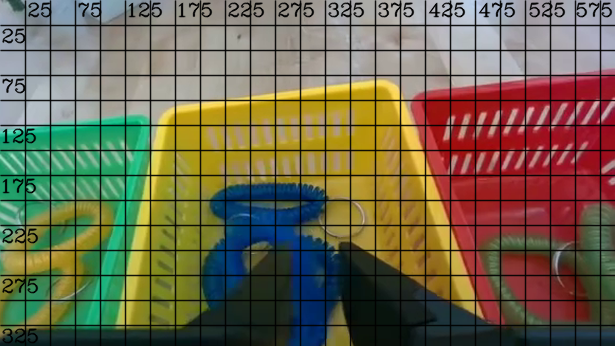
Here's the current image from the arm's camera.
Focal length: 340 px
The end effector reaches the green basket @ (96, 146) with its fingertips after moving 105 millimetres to the left, 18 millimetres up and 78 millimetres forward.
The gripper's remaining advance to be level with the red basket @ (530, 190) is 71 millimetres.
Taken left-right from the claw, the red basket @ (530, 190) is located 121 millimetres to the right.
